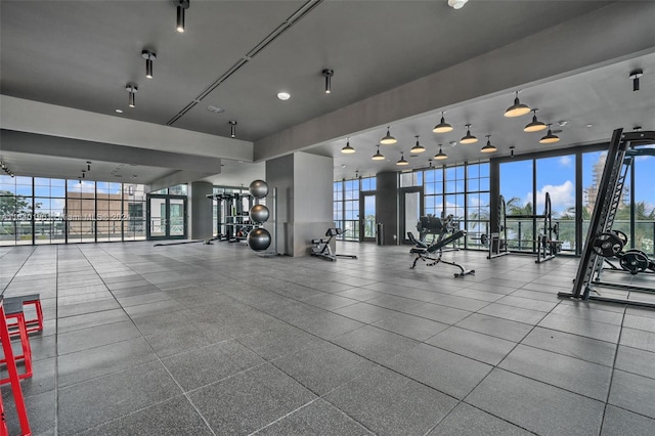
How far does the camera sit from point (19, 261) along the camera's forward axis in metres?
8.15

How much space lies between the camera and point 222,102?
604 centimetres

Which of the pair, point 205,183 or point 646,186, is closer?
point 646,186

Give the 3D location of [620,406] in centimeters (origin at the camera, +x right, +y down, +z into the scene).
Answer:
(177, 114, 182)

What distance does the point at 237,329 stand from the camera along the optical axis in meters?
3.08

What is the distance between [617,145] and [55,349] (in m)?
6.96

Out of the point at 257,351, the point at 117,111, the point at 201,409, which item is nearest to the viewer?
the point at 201,409

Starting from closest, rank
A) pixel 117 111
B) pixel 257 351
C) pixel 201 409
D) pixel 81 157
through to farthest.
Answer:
pixel 201 409, pixel 257 351, pixel 117 111, pixel 81 157

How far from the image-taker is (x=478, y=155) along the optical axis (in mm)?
9906

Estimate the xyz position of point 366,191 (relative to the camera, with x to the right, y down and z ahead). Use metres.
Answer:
(1.86, -1.23, 14.24)

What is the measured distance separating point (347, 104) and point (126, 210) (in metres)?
14.6

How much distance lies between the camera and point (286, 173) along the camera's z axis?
8883 mm

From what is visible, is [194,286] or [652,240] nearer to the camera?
[194,286]

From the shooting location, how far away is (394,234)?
1301cm

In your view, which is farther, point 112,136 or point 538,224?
point 538,224

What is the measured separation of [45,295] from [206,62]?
4.21 m

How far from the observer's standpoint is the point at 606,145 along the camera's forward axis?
27.6 feet

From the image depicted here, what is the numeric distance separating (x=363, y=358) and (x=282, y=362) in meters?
0.64

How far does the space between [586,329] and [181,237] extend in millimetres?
17067

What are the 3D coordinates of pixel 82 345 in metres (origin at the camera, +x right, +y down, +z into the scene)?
(-2.21, 1.15, 2.72)

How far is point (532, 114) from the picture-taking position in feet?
20.4

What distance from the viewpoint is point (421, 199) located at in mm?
12414

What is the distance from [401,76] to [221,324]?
4494 mm
